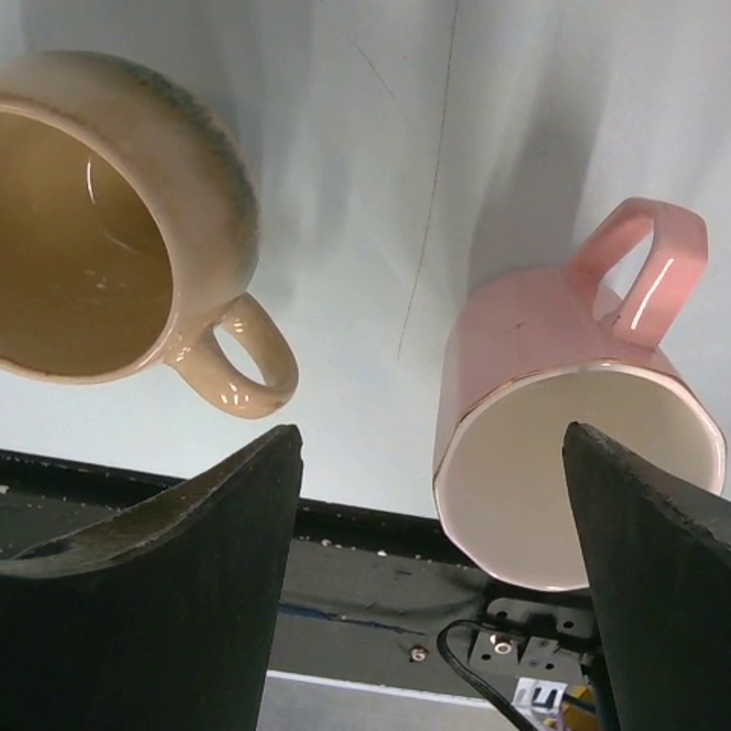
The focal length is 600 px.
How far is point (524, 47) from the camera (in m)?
0.215
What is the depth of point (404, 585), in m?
0.347
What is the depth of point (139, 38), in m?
0.217
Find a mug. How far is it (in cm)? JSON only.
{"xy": [99, 201], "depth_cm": 23.4}
